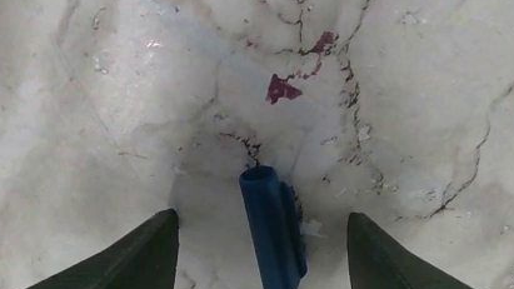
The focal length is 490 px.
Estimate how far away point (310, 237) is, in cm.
15.5
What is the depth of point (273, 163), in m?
0.144
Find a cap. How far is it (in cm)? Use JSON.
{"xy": [274, 232], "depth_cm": 14.4}
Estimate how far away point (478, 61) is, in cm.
13.1
